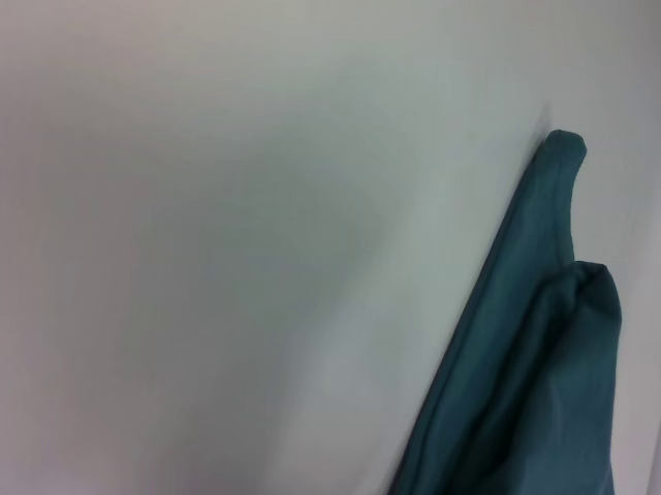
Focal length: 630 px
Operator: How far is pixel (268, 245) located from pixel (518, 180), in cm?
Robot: Estimated: 18.3 centimetres.
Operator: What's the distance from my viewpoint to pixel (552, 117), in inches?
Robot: Around 12.7 inches.
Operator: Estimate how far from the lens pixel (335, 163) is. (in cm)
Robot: Around 15.3 centimetres.
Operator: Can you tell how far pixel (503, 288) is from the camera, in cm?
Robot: The depth is 26.9 centimetres.
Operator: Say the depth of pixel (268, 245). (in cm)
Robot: 13.5 centimetres, roughly.
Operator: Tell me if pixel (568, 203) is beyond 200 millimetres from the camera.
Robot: Yep
